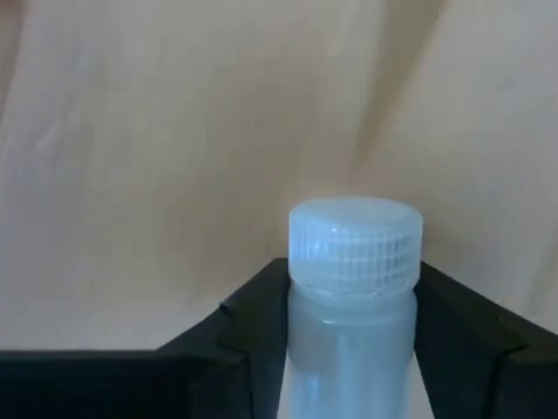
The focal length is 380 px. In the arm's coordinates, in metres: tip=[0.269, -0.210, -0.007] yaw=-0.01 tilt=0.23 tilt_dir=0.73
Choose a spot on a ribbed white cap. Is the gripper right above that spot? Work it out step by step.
Ribbed white cap: at (355, 244)
Where the gripper would land: (354, 278)
Gap right in the picture: about -0.007 m
Gap up in the picture: about 0.017 m
Picture right, in the arm's axes = (cos(yaw), sin(yaw)) = (cos(-0.01), sin(-0.01)) = (1.000, -0.010)
Picture up, in the arm's axes = (-sin(yaw), cos(yaw)) = (0.010, 1.000)
Move = gap right * picture right + gap up * picture up = -0.007 * (1.000, -0.010) + 0.017 * (0.010, 1.000) = (-0.007, 0.017) m
New position = tip + move = (0.269, -0.210) + (-0.007, 0.017) = (0.262, -0.193) m
Length of the move = sqrt((-0.007)^2 + 0.017^2) = 0.018 m
Lined up (within 0.02 m)? 0.018 < 0.02, so yes
